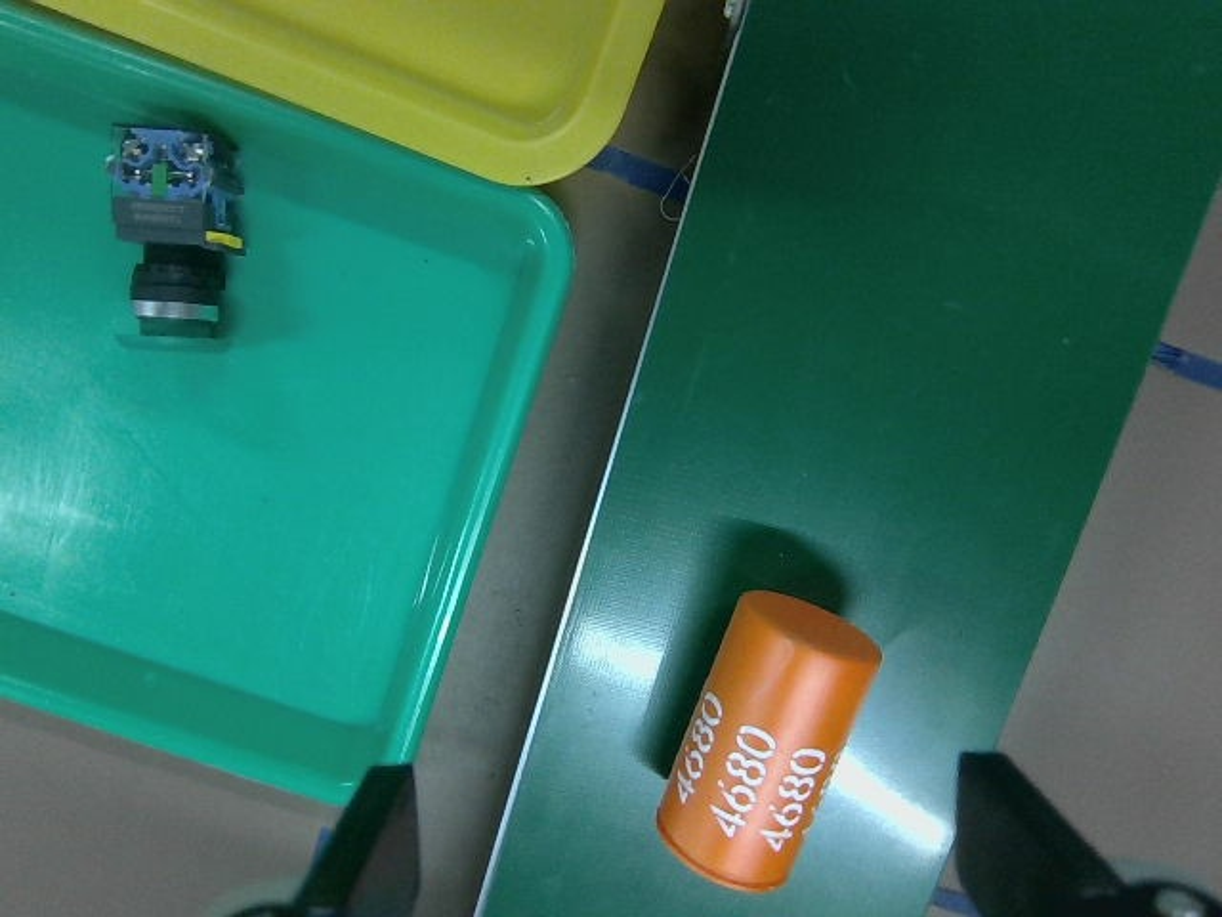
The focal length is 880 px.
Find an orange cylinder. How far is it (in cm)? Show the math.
Location: (791, 677)
Edges: (705, 875), (819, 608)
Span in pixels = √((819 − 705)² + (875 − 608)²) = 290 px
True span ≈ 8.6 cm
Distance from the camera = focal length × true span ÷ span in pixels = 880 × 8.6 ÷ 290 = 26.1 cm
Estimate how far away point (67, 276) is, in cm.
33.6
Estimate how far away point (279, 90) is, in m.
0.30
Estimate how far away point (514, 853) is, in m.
0.30
